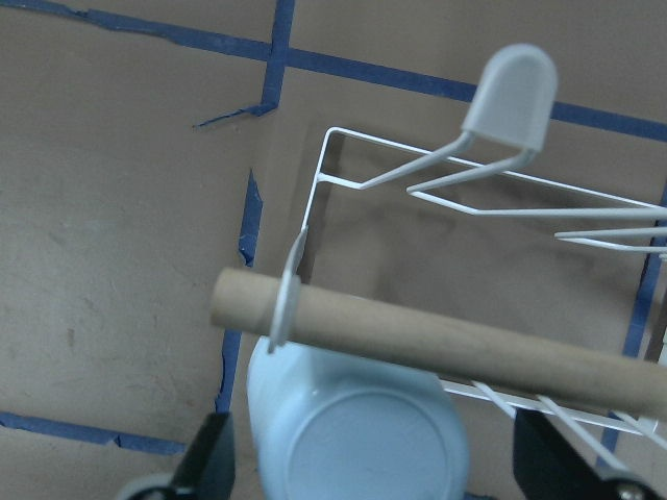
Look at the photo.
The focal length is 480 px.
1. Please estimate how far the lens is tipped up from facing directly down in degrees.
Approx. 7 deg
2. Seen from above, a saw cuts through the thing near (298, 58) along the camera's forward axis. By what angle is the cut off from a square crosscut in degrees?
Approx. 11 deg
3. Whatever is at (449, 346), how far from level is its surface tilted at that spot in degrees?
Approx. 13 deg
